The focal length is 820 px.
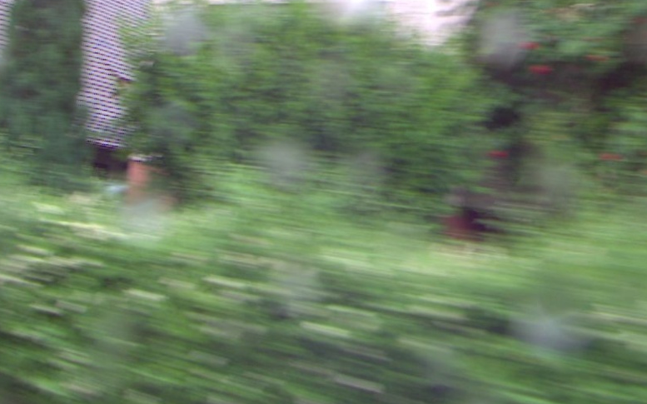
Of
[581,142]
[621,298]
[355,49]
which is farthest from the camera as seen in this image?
[581,142]

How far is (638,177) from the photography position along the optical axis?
27.0 feet

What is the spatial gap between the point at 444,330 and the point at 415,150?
181 inches

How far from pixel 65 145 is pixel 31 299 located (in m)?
3.73

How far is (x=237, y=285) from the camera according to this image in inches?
129

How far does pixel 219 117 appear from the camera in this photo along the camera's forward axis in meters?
7.38

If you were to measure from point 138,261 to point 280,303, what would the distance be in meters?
0.84

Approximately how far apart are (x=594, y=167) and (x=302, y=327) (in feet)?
21.3

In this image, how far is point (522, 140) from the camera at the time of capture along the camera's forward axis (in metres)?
9.23

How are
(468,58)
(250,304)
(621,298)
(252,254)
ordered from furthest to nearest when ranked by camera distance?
(468,58), (252,254), (250,304), (621,298)

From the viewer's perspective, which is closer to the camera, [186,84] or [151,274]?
[151,274]

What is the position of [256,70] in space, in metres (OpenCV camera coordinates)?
(-0.62, -1.15, 7.55)

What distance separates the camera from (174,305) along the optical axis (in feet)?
11.2

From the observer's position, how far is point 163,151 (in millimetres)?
8070

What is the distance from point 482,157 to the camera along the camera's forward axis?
28.3 ft

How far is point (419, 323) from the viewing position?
2.87m

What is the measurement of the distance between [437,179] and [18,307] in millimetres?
4610

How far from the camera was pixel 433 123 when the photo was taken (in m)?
7.34

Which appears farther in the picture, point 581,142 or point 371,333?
point 581,142

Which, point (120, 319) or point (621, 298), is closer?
point (621, 298)

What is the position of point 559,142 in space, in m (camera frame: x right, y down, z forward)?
(2.38, -0.58, 8.28)

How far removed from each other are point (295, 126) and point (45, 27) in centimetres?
240

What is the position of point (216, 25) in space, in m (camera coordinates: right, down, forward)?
(-1.03, -1.62, 7.93)
